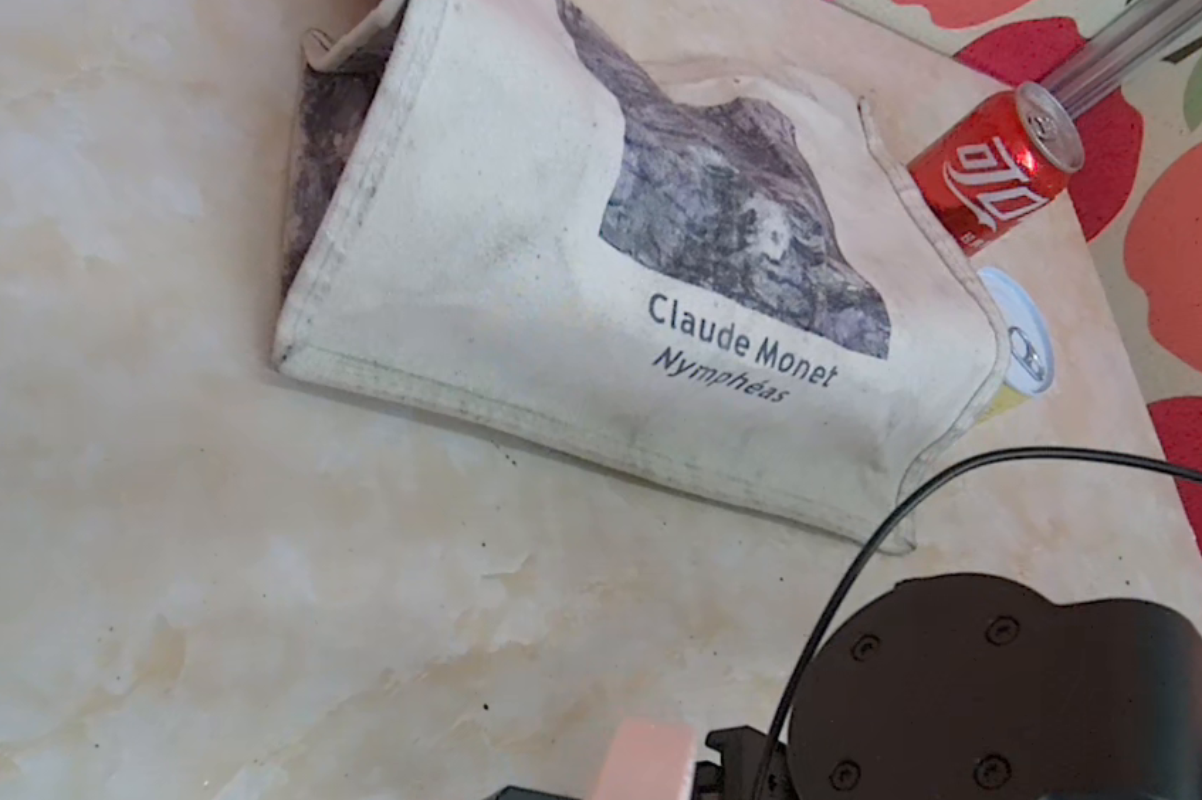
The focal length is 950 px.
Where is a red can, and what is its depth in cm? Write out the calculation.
Location: (999, 165)
Opposite edges: (966, 117), (1037, 209)
Apparent span = √((1037 - 966)² + (209 - 117)²) = 116 px
Actual span ≈ 6.2 cm
Distance = focal length · actual span / apparent span = 950 · 6.2 / 116 = 50.8 cm
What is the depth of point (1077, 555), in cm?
61.3
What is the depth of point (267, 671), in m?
0.321
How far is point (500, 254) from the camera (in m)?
0.347
